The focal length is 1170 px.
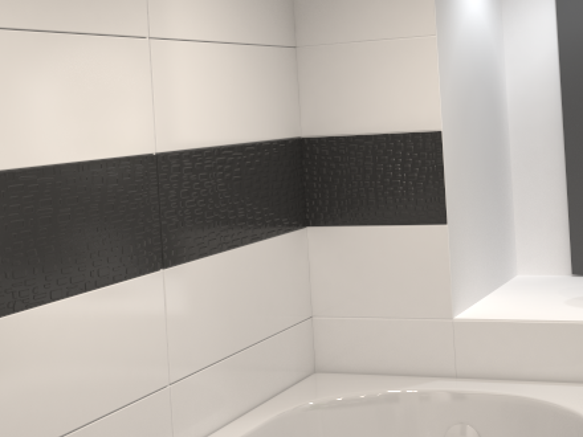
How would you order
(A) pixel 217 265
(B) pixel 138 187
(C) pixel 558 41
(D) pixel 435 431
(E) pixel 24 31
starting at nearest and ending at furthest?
1. (E) pixel 24 31
2. (B) pixel 138 187
3. (A) pixel 217 265
4. (D) pixel 435 431
5. (C) pixel 558 41

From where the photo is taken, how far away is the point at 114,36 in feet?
8.77

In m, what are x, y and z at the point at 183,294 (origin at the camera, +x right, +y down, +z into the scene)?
(-0.27, 0.19, 2.94)

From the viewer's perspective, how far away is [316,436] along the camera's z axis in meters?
3.33

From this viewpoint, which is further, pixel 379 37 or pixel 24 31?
pixel 379 37

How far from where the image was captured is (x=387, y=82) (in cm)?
351

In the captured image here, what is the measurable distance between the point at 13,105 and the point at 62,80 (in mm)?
181

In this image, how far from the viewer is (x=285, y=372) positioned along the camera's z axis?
350 centimetres

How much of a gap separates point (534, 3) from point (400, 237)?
1.15 meters

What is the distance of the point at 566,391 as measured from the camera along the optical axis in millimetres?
3284

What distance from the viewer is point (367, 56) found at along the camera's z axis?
3.53m

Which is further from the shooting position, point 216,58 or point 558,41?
point 558,41

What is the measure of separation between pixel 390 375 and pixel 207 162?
38.3 inches

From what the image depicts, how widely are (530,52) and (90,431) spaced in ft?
7.56

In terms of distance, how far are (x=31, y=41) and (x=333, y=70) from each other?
138 centimetres

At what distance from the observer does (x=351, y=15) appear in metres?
3.53

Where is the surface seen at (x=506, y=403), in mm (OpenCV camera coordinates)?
(593, 506, 3304)

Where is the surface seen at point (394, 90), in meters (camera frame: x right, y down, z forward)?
(0.31, -0.38, 3.50)

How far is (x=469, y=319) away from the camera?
11.5 feet

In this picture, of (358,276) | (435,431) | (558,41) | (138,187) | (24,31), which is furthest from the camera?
(558,41)

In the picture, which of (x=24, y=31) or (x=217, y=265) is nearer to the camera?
(x=24, y=31)

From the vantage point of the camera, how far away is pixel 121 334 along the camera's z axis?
268 cm

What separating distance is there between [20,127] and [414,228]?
4.96ft
